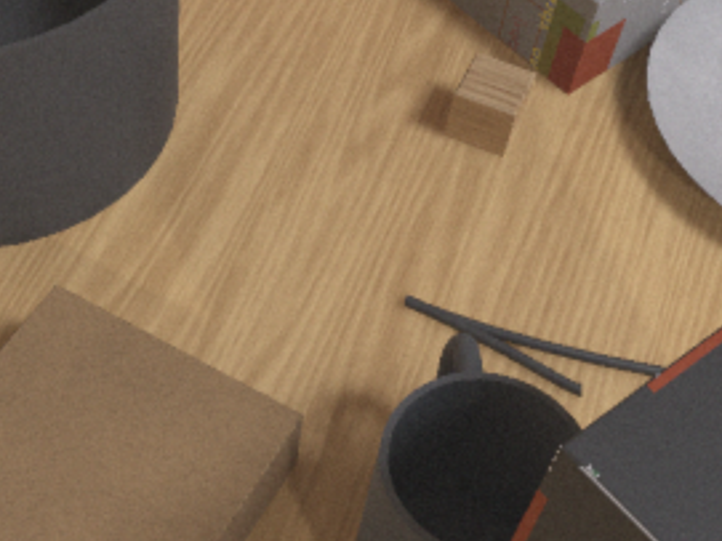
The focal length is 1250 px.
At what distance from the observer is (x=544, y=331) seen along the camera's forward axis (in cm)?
56.1

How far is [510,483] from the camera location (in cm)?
47.6

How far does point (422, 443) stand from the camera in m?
0.460

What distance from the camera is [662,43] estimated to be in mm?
650

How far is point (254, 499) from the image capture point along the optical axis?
0.464 m

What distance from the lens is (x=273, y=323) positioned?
0.548m
